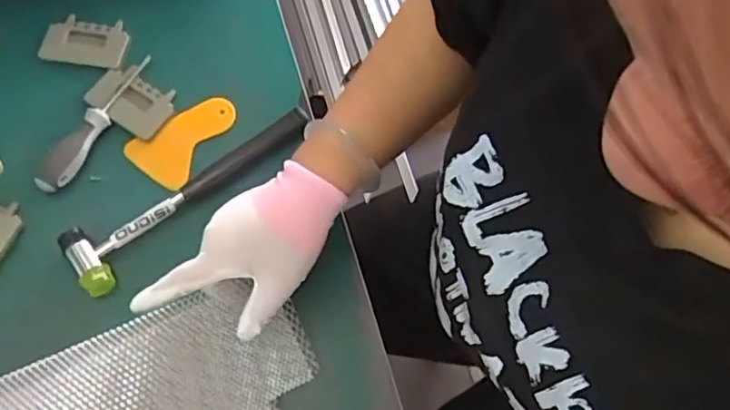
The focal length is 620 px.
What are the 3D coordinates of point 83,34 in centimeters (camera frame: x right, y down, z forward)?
(-28.7, -17.3, 62.7)

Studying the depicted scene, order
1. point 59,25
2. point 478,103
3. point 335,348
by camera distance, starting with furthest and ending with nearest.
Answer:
point 59,25 → point 335,348 → point 478,103

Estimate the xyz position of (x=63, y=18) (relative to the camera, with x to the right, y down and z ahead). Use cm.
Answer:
(-31.0, -19.1, 63.2)

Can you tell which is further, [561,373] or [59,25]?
[59,25]

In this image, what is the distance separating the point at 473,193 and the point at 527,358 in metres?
0.095

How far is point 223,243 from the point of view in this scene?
0.461m

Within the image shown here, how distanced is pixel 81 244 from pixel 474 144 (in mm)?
364

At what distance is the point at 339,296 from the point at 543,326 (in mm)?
240

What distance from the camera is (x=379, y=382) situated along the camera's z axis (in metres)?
0.512

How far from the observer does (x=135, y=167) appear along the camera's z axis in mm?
575

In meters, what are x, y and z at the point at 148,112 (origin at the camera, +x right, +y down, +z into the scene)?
(-0.207, -0.088, 0.588)

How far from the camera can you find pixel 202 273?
1.495 feet

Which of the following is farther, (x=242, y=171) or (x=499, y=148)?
(x=242, y=171)

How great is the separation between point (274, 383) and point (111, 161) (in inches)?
10.13

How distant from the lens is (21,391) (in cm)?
47.2

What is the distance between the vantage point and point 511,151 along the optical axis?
33.2 centimetres

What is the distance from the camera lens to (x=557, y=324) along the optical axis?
310mm

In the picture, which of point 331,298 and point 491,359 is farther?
point 331,298

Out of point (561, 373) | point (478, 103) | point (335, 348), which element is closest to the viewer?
point (561, 373)

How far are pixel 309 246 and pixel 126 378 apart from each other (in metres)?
0.182

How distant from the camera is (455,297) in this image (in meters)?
0.382

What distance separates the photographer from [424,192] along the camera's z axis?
2.376 ft

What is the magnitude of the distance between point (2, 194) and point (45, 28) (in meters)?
0.187
